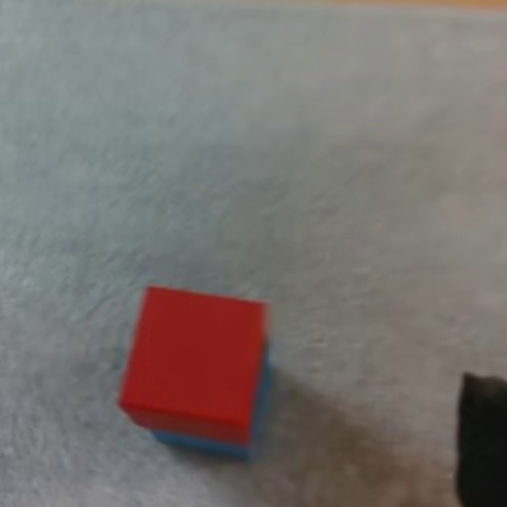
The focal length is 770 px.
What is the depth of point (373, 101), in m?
0.35
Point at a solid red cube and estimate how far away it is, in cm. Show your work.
Pixel: (199, 343)
Opposite edges: (130, 352), (261, 375)
Size in the image = sqrt((261 - 130)^2 + (375 - 352)^2) = 133 px
Real size ≈ 4.1 cm
Distance = focal length * real size / size in the image = 770 * 4.1 / 133 = 23.7 cm
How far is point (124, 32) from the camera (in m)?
0.39
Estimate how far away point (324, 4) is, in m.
0.38
